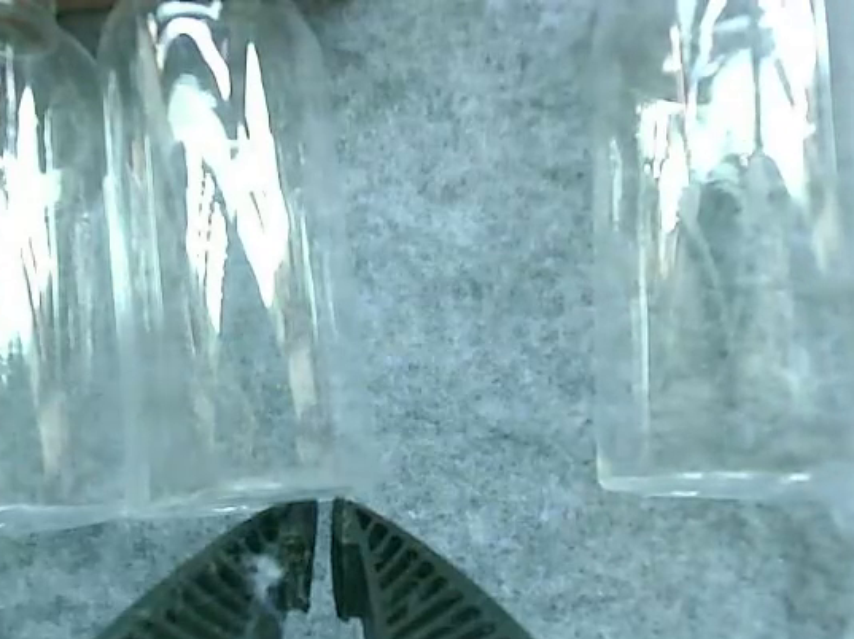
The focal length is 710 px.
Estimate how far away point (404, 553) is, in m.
0.109
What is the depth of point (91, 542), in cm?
14.0
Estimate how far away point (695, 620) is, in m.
0.130
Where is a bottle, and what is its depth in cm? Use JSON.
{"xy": [232, 271], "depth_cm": 14.7}
